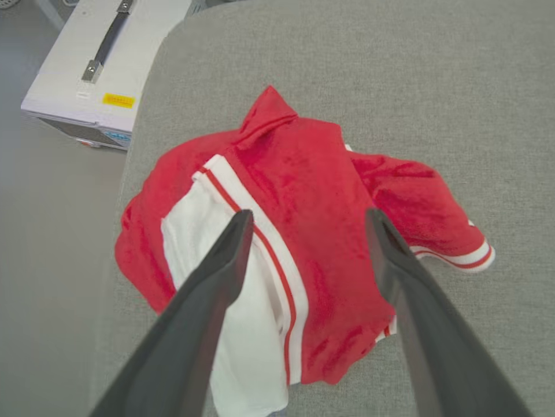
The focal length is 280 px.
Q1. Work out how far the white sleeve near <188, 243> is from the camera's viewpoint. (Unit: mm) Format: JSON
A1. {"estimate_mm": 161}

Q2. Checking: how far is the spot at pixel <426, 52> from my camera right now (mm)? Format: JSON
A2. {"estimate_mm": 233}

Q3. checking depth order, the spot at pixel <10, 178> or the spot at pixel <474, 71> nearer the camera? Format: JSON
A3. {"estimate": "spot at pixel <474, 71>"}

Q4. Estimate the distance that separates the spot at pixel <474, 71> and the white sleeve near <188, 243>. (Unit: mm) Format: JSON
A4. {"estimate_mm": 261}

